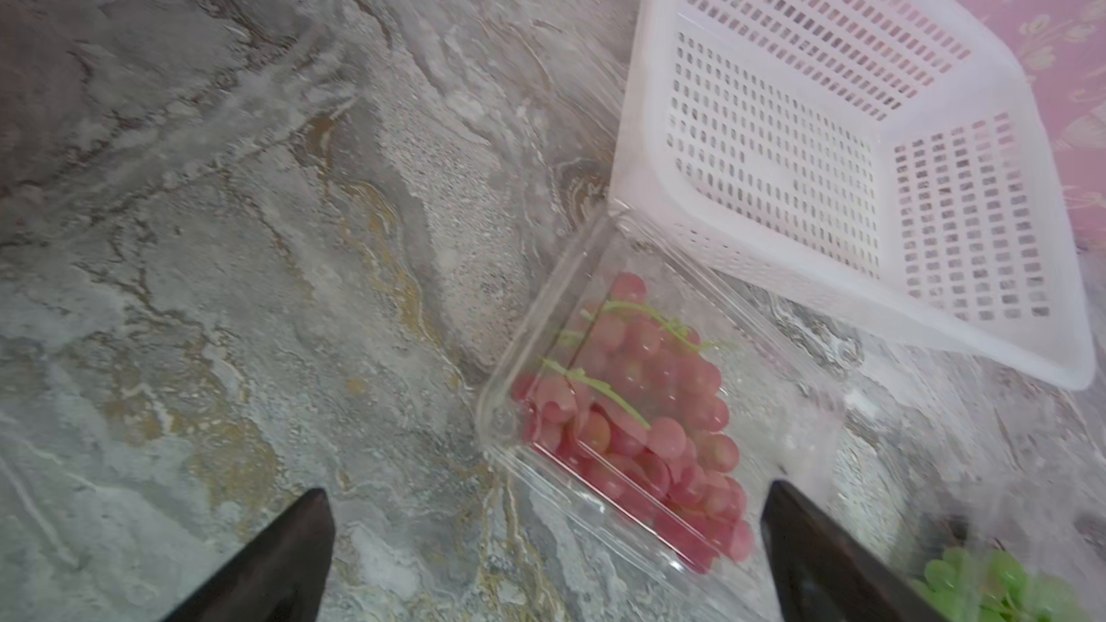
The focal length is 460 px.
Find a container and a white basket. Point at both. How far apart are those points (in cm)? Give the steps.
Container: pixel (769, 408), depth: about 31.2 cm
White basket: pixel (836, 149), depth: about 40.6 cm
Difference in the image plane: about 21.4 cm
Depth difference = 40.6 - 31.2 = 9.4 cm
Straight-line distance = sqrt(difference in the image plane^2 + depth difference^2) = sqrt(21.4^2 + 9.4^2) = 23.4 cm
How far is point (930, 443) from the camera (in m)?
0.366
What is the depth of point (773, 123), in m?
0.383
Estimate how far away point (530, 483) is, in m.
0.237
